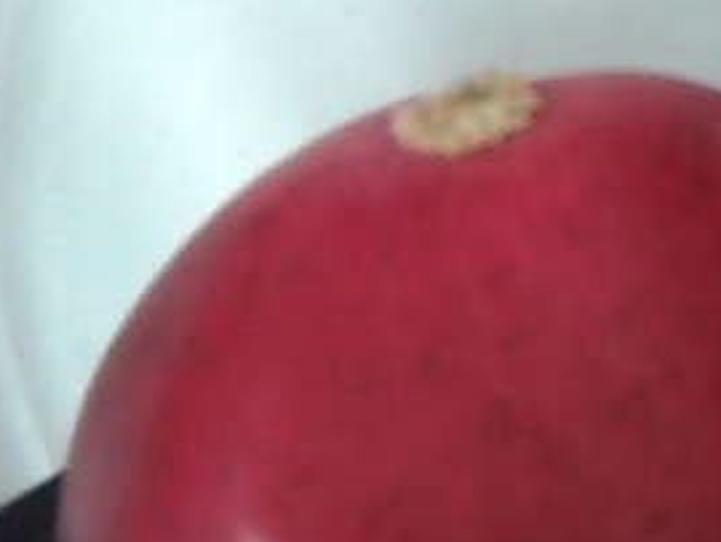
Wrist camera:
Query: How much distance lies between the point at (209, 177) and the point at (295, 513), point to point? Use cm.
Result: 8.1 centimetres
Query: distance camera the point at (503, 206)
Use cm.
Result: 7.4 centimetres
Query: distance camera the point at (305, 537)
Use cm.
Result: 6.9 centimetres
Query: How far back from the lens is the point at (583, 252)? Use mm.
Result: 71 millimetres
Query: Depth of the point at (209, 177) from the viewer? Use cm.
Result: 14.6 centimetres
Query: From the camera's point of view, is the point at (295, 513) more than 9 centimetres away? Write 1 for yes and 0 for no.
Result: 0
